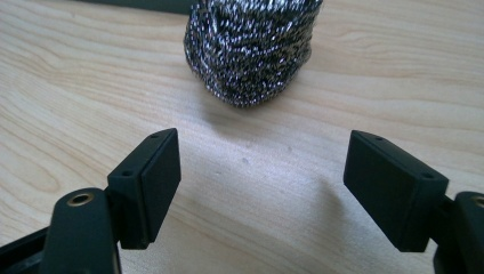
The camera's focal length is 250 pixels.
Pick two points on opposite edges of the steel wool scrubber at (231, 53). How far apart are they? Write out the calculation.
Actual size ≈ 6.0 cm
Edge pixels: (185, 53), (309, 53)
Size in pixels = 309 - 185 = 124 px
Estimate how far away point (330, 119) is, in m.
0.130
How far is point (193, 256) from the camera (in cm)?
10.0
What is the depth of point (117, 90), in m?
0.141
